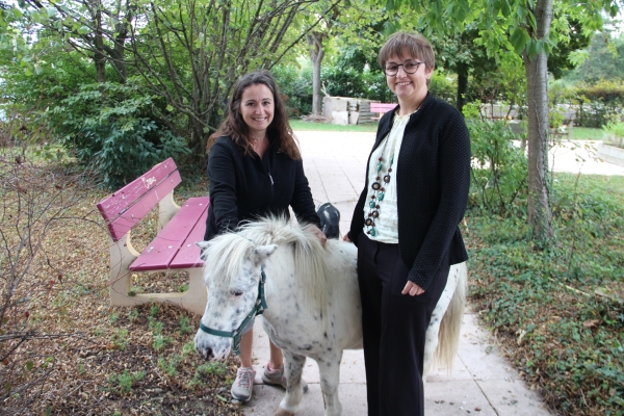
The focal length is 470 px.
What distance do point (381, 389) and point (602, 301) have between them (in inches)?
93.4

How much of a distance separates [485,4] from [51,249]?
510 centimetres

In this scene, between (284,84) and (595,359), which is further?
(284,84)

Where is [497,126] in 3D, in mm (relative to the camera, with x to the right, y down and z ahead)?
(2446, -1076, 6133)

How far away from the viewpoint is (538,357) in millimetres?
3229

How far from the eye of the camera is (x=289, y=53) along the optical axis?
8.84 m

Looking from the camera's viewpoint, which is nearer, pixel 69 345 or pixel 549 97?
pixel 69 345

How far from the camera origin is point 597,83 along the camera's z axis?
20.8 metres

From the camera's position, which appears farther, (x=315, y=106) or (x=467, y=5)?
(x=315, y=106)

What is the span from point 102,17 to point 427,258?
5.20 m

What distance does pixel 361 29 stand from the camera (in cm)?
859

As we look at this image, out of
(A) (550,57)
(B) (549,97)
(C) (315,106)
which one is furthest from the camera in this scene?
(C) (315,106)

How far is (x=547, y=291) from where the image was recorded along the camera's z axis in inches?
161

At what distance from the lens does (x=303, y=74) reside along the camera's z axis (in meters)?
24.1

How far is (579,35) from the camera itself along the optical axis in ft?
38.9

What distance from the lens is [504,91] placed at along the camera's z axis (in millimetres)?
6691

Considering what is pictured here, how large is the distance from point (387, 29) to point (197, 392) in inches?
142

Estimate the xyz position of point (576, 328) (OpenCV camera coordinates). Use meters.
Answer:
(1.96, 0.89, 3.44)

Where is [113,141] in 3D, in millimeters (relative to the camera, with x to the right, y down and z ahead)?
(-3003, -1001, 7055)

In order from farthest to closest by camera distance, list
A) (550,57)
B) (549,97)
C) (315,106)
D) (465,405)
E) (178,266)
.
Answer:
(315,106) > (550,57) > (549,97) > (178,266) > (465,405)

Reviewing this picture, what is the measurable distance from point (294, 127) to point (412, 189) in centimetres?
1560

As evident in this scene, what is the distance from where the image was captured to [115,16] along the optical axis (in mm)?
5520

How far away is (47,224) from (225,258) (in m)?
1.03
